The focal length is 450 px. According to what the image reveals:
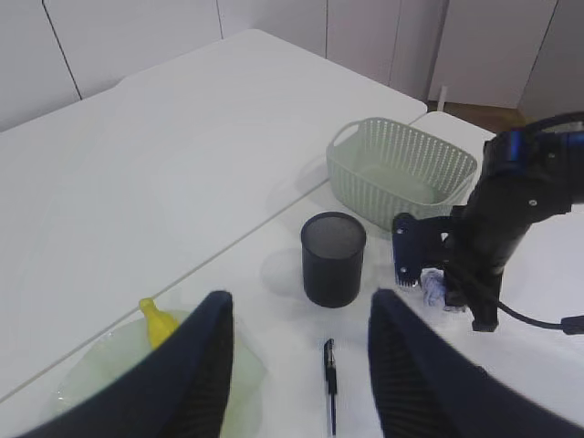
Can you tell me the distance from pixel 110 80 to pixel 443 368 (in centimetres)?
110.0

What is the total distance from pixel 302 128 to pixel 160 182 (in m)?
0.299

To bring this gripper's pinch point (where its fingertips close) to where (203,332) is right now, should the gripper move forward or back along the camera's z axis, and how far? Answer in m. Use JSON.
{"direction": "back", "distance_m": 0.027}

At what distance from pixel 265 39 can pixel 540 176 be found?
3.121 feet

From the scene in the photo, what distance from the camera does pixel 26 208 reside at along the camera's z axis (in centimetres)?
76.0

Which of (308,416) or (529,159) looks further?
(308,416)

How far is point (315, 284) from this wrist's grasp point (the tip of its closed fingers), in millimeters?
467

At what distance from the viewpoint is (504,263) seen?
1.533 ft

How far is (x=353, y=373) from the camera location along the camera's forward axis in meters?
0.537

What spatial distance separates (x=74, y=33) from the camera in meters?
0.927

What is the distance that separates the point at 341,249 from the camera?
1.796 feet

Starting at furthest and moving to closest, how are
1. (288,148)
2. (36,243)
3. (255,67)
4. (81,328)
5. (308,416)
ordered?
(255,67) > (288,148) > (36,243) > (81,328) > (308,416)

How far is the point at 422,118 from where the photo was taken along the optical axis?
0.916 meters

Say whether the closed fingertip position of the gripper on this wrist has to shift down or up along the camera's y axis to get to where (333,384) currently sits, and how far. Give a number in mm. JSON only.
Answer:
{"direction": "down", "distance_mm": 178}

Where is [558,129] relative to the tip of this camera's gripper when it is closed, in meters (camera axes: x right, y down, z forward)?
(0.225, -0.095, 0.267)

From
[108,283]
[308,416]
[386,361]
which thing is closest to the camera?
[386,361]

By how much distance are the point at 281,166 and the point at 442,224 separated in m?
0.384

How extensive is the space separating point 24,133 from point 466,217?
0.866 meters

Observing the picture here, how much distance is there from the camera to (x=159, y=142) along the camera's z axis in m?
0.881

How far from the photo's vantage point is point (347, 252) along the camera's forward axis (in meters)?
0.542

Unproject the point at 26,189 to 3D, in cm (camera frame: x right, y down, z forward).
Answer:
(-46.6, -2.5, 79.4)

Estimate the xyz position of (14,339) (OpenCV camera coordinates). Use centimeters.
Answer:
(-36.0, 17.6, 58.5)

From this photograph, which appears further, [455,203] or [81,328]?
[455,203]

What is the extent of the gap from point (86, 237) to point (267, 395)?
0.388 meters

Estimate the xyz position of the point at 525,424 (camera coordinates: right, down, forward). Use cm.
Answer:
(3.2, 3.1, 6.3)

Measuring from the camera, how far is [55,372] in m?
0.552

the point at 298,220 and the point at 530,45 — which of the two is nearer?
the point at 298,220
